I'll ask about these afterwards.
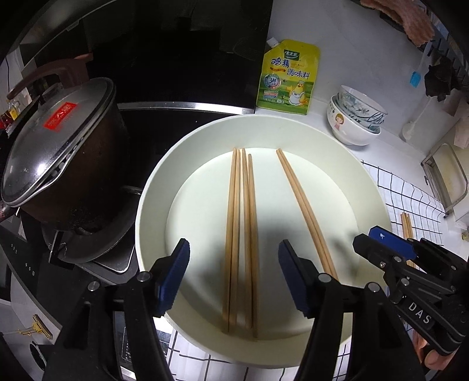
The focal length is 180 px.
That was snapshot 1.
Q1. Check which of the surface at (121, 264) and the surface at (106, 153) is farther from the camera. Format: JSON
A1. {"answer": "surface at (121, 264)"}

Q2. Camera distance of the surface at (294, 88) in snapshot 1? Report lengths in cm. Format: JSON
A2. {"answer_cm": 33}

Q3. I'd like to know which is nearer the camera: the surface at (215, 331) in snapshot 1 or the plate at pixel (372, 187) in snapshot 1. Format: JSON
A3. {"answer": "surface at (215, 331) in snapshot 1"}

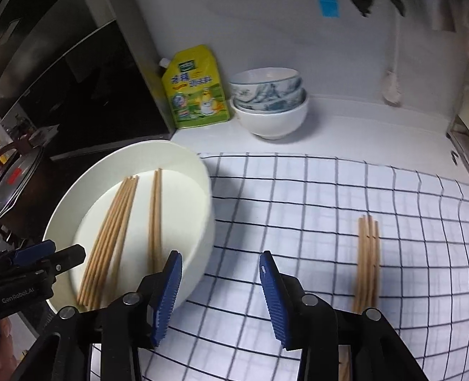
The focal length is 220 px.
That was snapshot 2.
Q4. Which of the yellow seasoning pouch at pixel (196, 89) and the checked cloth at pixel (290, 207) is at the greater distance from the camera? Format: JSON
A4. {"answer": "yellow seasoning pouch"}

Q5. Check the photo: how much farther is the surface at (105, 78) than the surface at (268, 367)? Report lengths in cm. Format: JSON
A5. {"answer_cm": 19}

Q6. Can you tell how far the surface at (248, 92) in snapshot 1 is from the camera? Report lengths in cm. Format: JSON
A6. {"answer_cm": 32}

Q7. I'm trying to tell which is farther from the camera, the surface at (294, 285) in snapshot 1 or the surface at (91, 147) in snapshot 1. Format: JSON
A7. {"answer": "surface at (91, 147) in snapshot 1"}

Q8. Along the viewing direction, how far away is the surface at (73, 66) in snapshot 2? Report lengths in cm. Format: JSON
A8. {"answer_cm": 33}

